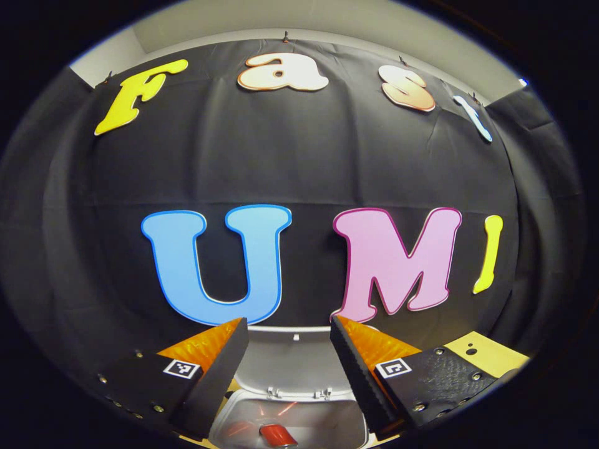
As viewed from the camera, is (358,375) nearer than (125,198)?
Yes

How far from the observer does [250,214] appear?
388 mm

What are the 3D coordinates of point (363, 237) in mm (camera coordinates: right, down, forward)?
(135, 31, 405)

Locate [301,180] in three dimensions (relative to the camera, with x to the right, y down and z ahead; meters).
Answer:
(0.004, -0.102, 0.399)

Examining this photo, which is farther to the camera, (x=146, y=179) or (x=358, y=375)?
(x=146, y=179)

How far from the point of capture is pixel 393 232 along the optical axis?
0.408m

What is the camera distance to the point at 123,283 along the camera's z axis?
1.198ft

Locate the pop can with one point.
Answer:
(277,434)

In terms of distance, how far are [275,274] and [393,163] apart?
1.276ft

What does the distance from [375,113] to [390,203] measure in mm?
267

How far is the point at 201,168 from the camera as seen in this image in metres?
0.381

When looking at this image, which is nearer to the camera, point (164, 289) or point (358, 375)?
point (358, 375)

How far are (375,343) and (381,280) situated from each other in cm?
35.3

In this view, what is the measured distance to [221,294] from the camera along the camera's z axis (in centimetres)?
38.5

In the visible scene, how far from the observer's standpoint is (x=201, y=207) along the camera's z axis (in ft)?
1.248

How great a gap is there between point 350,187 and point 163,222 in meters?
0.417

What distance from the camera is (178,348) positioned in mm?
76

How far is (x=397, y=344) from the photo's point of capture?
8.6cm
